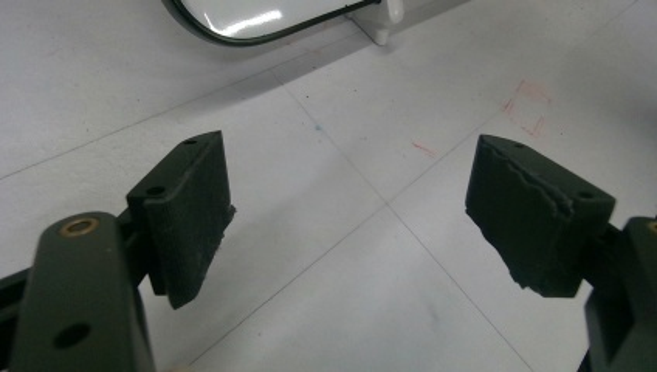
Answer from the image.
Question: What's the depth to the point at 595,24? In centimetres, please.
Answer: That's 30.1 cm.

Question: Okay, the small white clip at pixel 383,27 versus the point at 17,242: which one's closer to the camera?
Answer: The point at 17,242 is nearer.

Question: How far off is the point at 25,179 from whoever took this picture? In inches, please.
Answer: Roughly 4.9 in.

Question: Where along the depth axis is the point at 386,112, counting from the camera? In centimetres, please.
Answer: Depth: 18.5 cm.

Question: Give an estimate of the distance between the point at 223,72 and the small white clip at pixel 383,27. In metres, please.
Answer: Just about 0.097 m.

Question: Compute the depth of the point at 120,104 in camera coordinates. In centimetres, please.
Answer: Looks like 14.7 cm.

